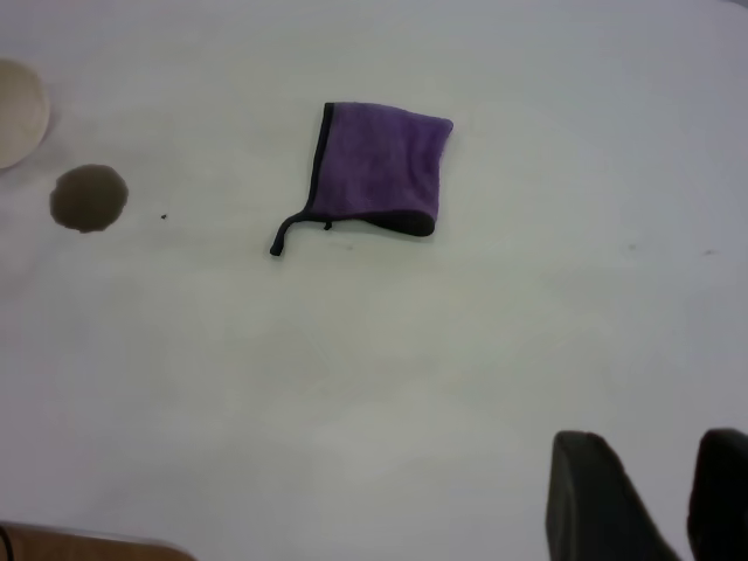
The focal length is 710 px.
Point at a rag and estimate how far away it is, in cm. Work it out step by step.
Location: (379, 170)
Edge pixels: (311, 177), (439, 199)
Apparent size = √((439 − 311)² + (199 − 177)²) = 130 px
True size ≈ 10.6 cm
Distance from the camera = focal length × true size / apparent size = 710 × 10.6 / 130 = 57.9 cm
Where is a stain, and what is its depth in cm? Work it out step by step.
Location: (88, 196)
Edge pixels: (50, 198), (126, 198)
Apparent size = 126 − 50 = 76 px
True size ≈ 5.9 cm
Distance from the camera = focal length × true size / apparent size = 710 × 5.9 / 76 = 55.1 cm
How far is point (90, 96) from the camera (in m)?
0.624
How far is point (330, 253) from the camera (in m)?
0.554
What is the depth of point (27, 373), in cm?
50.1
